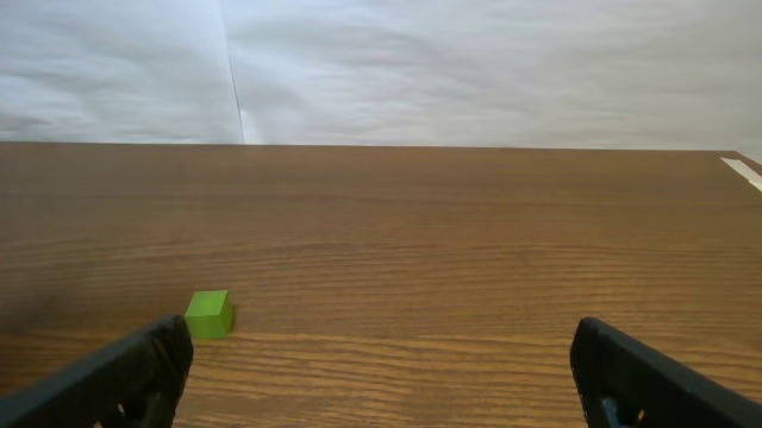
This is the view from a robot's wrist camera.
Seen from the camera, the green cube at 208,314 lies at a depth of 294 mm.
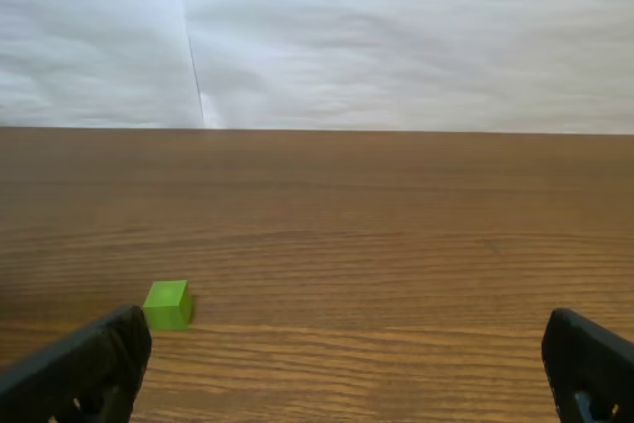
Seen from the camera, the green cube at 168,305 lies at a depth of 294 mm.
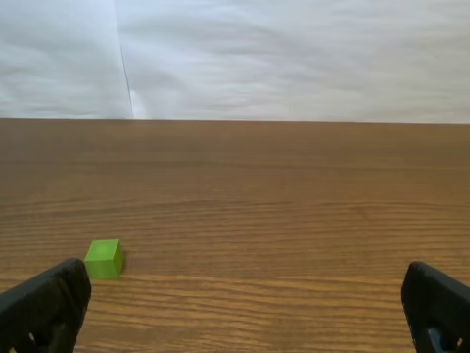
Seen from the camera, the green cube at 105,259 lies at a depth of 294 mm.
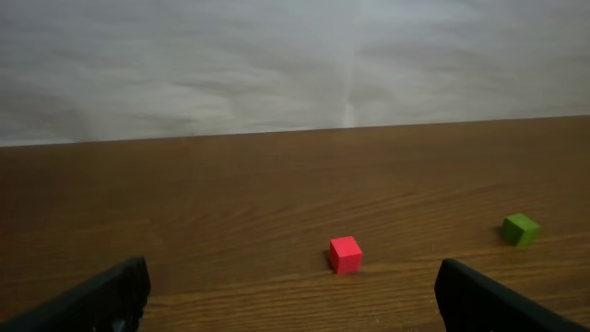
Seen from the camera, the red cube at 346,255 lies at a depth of 308 mm.
